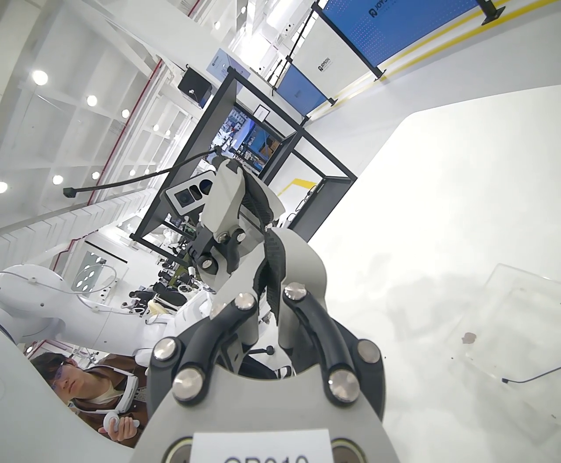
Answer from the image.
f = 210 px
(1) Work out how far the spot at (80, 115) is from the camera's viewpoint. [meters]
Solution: 2.843 m
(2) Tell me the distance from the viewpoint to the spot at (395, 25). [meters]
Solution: 1.920 m
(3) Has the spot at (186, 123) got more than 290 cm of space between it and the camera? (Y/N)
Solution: Y
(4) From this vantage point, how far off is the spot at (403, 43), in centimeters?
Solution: 202.2 cm
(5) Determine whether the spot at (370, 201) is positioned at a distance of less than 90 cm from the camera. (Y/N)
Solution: Y
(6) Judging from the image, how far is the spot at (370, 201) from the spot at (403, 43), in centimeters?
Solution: 263.4 cm
